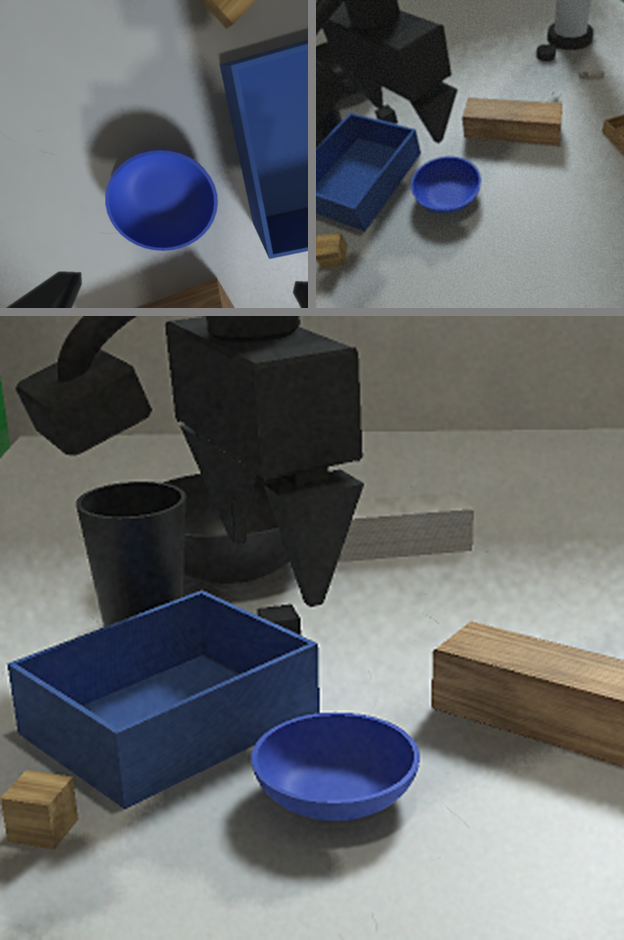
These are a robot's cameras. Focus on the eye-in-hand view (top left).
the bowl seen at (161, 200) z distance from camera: 24 centimeters
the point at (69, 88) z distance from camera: 22 centimeters
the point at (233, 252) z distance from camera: 26 centimeters
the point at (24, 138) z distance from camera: 24 centimeters
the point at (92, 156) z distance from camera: 24 centimeters
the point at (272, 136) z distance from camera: 22 centimeters
